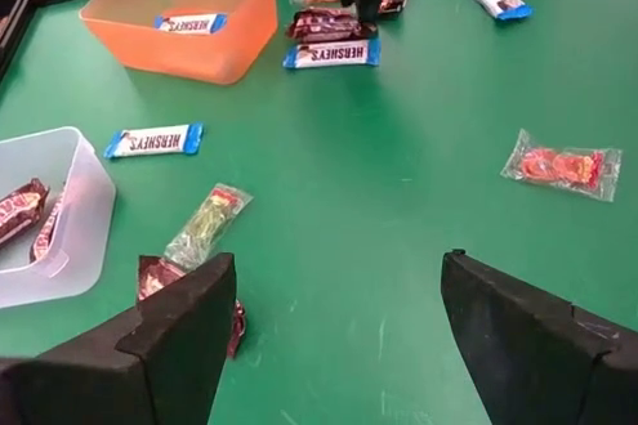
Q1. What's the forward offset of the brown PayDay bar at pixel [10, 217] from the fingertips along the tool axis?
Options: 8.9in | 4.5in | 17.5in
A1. 8.9in

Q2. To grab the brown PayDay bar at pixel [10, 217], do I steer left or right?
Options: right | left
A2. left

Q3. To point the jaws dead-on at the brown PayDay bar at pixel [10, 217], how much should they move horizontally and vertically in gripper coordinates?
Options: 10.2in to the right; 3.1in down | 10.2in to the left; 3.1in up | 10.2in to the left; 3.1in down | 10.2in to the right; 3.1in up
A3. 10.2in to the left; 3.1in down

